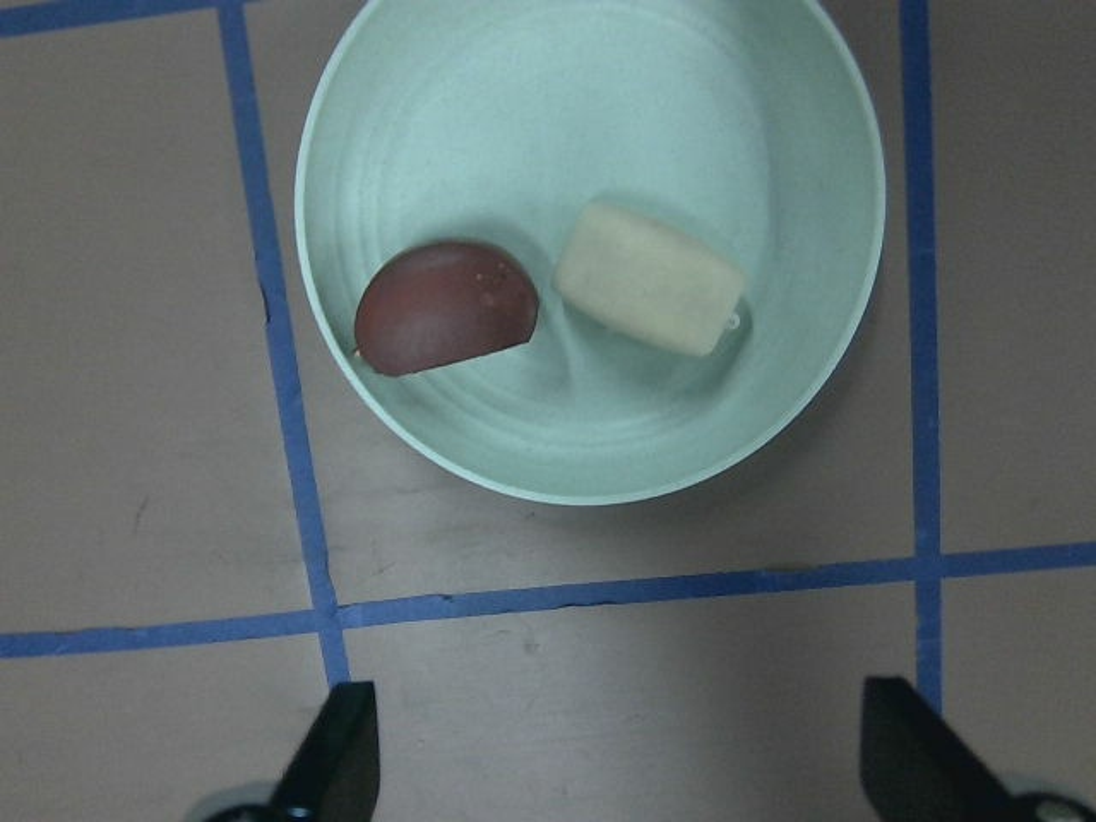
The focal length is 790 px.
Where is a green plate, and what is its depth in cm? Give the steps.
Pixel: (470, 119)
Endpoints: (300, 252), (879, 252)
Size in pixels = 879 - 300 = 579 px
True size ~ 19.6 cm
Depth = focal length * true size / size in pixels = 790 * 19.6 / 579 = 26.7 cm
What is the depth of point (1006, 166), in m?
0.283
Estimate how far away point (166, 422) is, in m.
0.313
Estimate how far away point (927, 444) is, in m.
0.302
